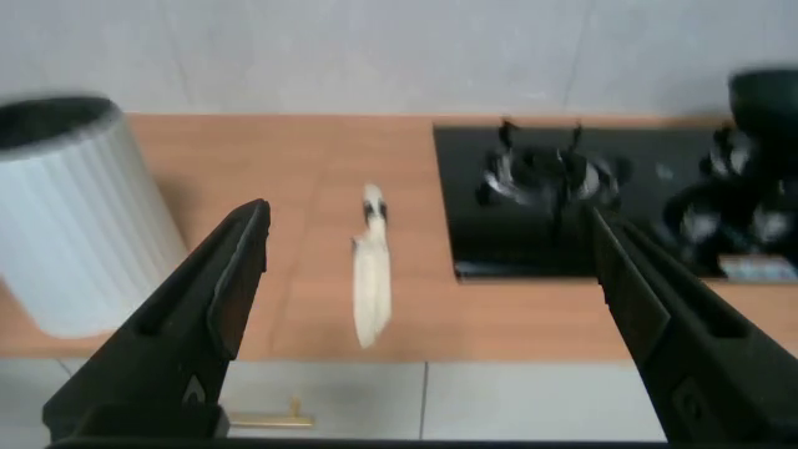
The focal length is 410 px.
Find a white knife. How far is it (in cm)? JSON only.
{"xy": [372, 260], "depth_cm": 44.0}
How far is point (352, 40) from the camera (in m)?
0.740
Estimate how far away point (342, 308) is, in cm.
40.3
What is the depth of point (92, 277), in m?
0.348
